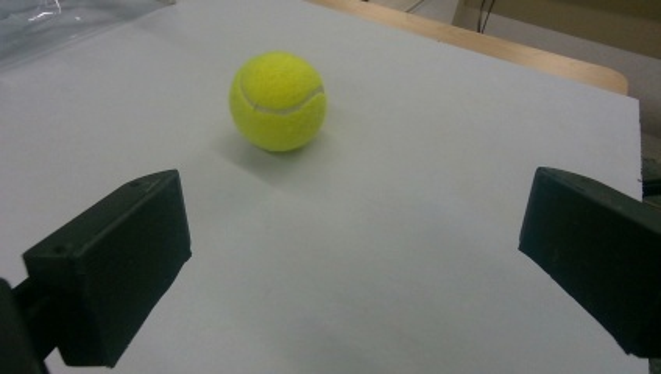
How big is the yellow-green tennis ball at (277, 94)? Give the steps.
Actual size ~ 6.2 cm
Edges: (277, 52), (277, 150)
Size in pixels = 150 - 52 = 98 px
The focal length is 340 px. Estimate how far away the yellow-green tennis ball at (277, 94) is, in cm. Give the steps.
Distance from the camera = focal length * actual size / size in pixels = 340 * 6.2 / 98 = 21.5 cm
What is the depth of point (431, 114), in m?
0.28
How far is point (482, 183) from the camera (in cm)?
23.1
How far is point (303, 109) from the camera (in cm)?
21.1
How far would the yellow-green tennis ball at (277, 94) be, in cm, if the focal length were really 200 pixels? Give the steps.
Distance from the camera = focal length * actual size / size in pixels = 200 * 6.2 / 98 = 12.7 cm
